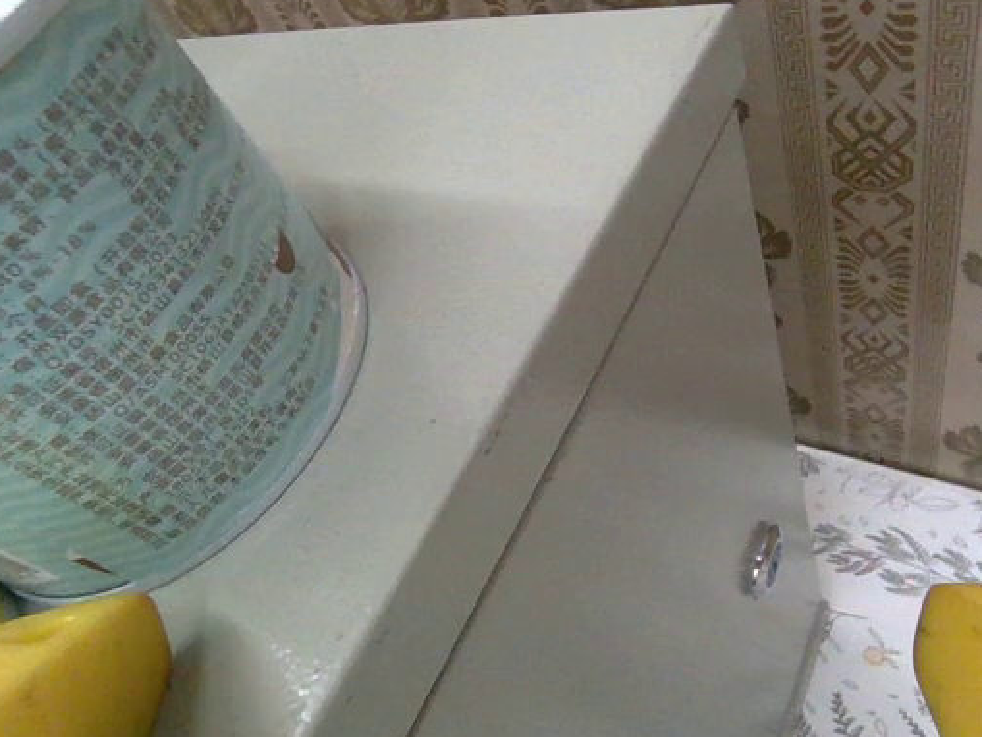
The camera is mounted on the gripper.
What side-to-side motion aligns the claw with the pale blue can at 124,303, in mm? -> 47 mm left.
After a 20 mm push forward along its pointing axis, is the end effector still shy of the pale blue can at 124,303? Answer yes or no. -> No.
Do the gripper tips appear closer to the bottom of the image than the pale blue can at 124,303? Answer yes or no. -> Yes.
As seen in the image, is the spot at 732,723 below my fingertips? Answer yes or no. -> Yes.
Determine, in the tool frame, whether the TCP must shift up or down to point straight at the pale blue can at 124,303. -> Up.
